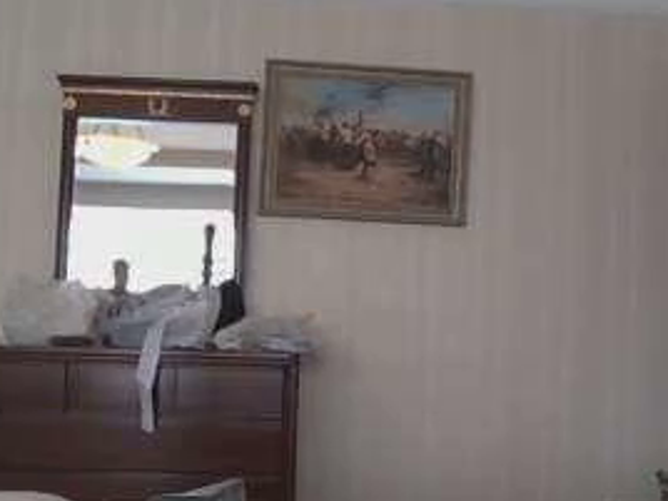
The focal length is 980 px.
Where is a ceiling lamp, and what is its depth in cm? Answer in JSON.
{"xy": [110, 145], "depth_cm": 369.7}
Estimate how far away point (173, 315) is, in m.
3.29
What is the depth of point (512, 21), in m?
3.94
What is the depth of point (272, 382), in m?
3.27
